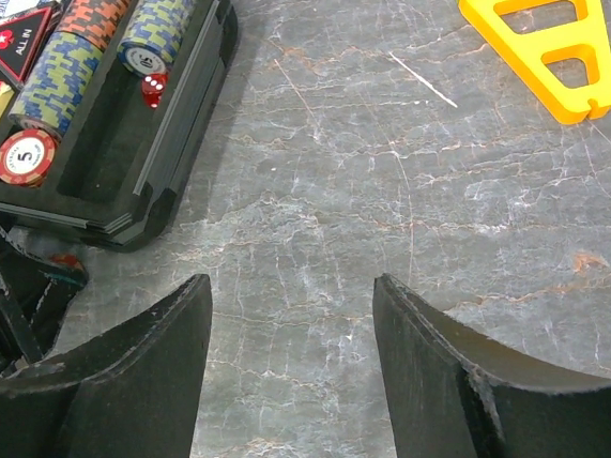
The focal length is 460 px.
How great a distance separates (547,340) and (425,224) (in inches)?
3.89

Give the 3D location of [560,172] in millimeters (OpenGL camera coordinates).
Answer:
(168, 37, -307)

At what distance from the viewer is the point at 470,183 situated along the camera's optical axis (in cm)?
31.1

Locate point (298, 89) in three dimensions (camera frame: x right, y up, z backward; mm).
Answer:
(-6, 107, -353)

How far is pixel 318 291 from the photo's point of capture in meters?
0.297

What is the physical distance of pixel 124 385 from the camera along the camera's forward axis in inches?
2.89

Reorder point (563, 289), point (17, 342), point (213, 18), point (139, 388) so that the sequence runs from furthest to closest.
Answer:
point (213, 18) > point (563, 289) > point (17, 342) > point (139, 388)

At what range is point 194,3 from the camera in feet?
1.060

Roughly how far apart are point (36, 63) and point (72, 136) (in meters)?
0.058

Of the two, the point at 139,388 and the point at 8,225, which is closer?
the point at 139,388

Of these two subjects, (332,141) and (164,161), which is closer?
(164,161)

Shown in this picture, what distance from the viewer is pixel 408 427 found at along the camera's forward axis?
0.105 metres

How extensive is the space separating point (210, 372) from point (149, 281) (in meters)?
0.076

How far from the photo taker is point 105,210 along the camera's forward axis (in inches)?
10.70

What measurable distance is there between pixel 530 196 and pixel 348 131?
0.130m

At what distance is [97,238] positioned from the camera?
28.6 centimetres

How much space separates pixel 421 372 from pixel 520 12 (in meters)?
0.353

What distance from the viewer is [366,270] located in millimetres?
298

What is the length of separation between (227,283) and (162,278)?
46 millimetres

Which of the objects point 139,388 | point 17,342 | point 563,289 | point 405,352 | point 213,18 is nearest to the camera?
point 139,388

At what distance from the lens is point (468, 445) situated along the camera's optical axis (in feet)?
0.226

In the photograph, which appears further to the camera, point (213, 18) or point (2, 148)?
point (213, 18)

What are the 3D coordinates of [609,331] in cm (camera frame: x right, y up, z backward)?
(17.6, -5.9, -27.0)
